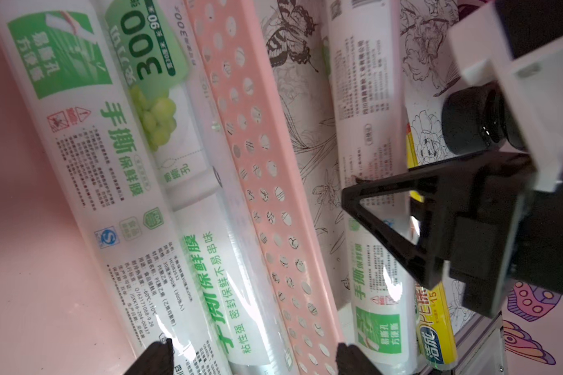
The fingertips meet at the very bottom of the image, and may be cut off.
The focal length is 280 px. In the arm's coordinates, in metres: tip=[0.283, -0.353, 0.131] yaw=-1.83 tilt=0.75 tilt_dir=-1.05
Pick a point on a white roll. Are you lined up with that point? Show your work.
White roll: pixel (365, 132)
Going straight down, the gripper lands at: (189, 304)
Gap right in the image ≈ 0.123 m
Gap up in the image ≈ 0.102 m
Image right, in the arm's axes = (cos(yaw), sin(yaw)) = (cos(-1.83), sin(-1.83)) = (-0.256, -0.967)
Image up, in the arm's axes = (-sin(yaw), cos(yaw)) = (0.967, -0.256)
Move = gap right * image right + gap up * image up = 0.123 * (-0.256, -0.967) + 0.102 * (0.967, -0.256) = (0.067, -0.145) m
New position = tip + move = (0.283, -0.353) + (0.067, -0.145) = (0.350, -0.498) m
Length of the move = sqrt(0.067^2 + (-0.145)^2) = 0.160 m
Lined up (within 0.02 m)? 0.160 >= 0.02, so no
